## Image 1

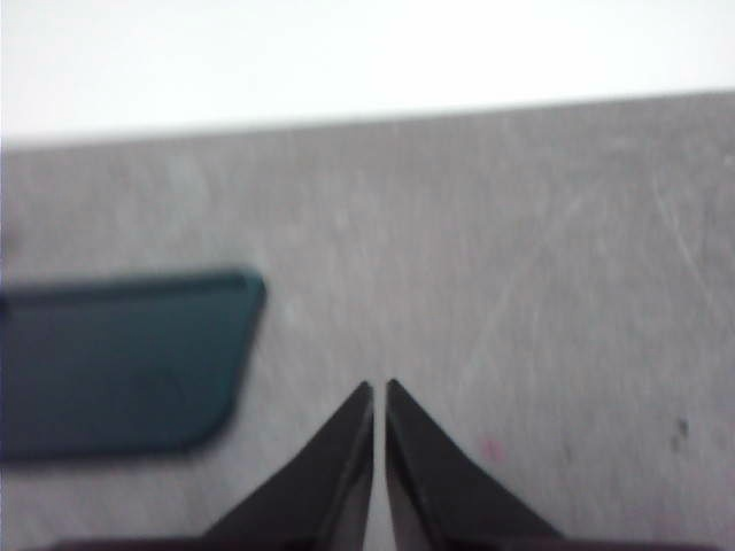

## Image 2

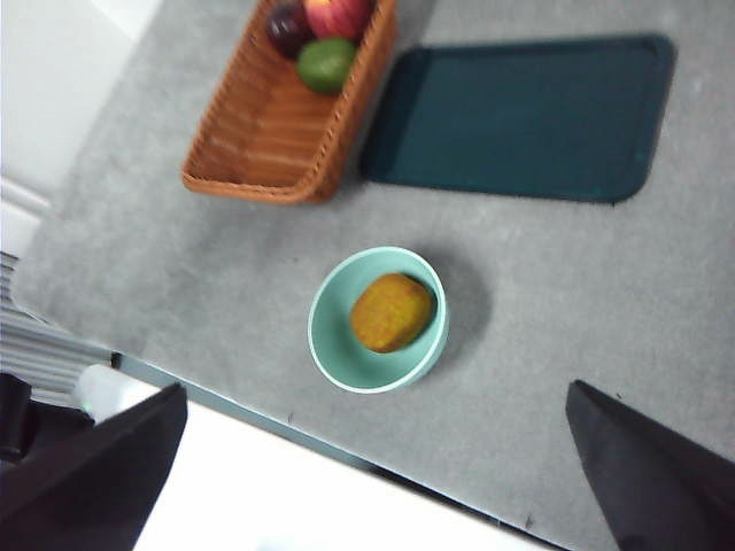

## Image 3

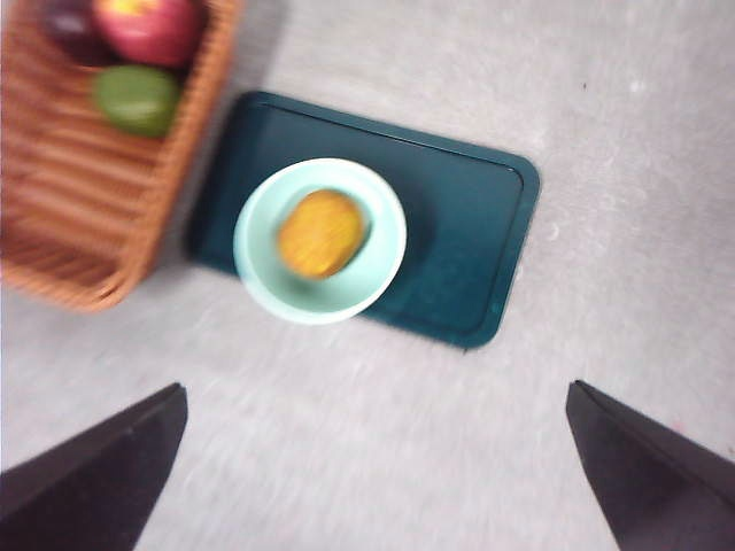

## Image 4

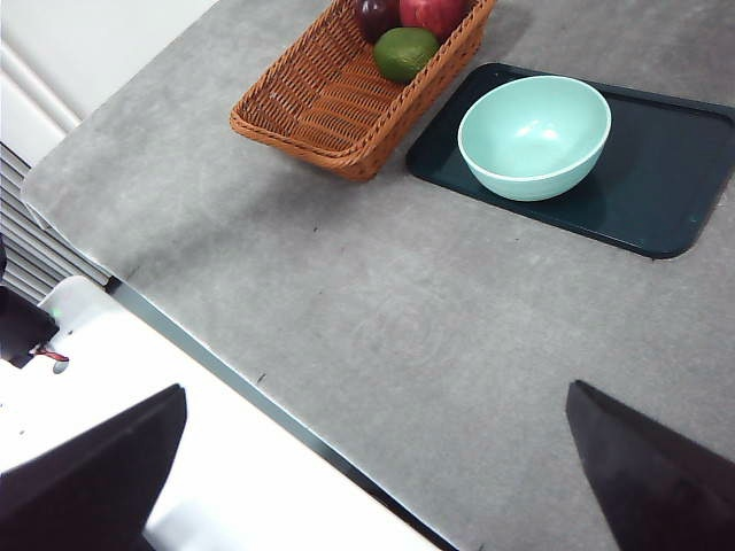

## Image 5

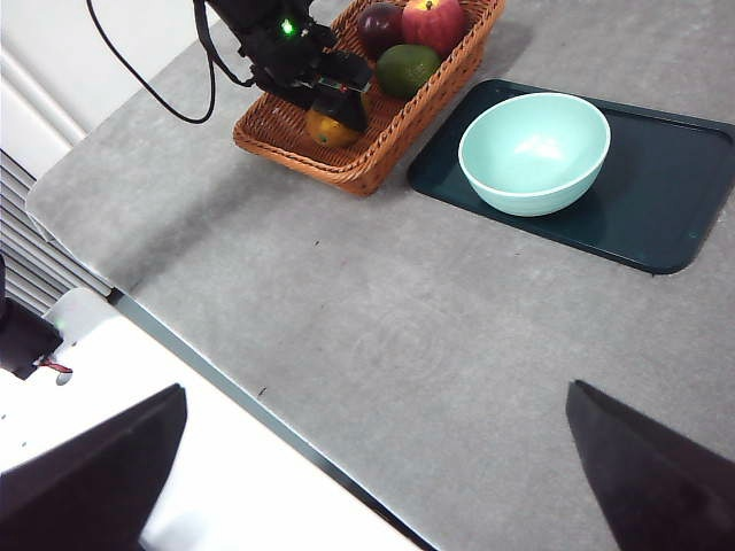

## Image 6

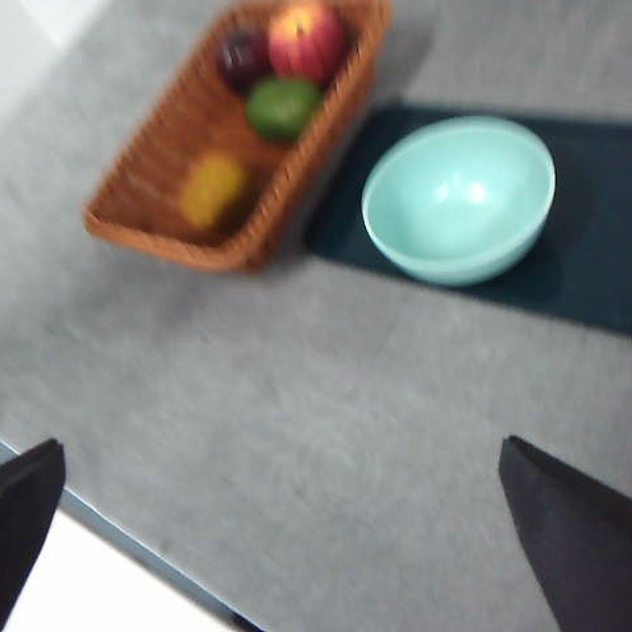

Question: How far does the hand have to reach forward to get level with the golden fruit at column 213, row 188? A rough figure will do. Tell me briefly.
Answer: 38 cm in the pointing direction.

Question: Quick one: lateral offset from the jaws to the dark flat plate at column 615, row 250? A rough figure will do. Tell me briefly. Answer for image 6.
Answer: Maybe 21 cm to the right.

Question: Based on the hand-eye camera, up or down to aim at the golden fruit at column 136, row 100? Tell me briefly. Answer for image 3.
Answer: It's up.

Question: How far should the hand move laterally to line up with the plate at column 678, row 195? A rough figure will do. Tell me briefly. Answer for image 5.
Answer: Around 25 cm to the right.

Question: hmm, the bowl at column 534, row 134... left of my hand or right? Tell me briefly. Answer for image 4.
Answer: Going by the photo, right.

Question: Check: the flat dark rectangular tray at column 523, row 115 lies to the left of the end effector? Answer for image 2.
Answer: no

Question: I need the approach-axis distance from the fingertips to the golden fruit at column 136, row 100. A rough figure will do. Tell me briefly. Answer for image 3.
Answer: 32 cm in the pointing direction.

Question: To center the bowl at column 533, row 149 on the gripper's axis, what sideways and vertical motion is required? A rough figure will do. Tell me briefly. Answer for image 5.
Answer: I'd say 15 cm to the right and 0 cm up.

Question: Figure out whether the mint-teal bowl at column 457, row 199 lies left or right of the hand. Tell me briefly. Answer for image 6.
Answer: Should be right.

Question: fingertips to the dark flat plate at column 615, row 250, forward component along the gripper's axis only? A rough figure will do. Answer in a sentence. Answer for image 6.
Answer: The dark flat plate at column 615, row 250 is 27 cm ahead.

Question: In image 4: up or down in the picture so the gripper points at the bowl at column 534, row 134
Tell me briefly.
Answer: In the picture, up.

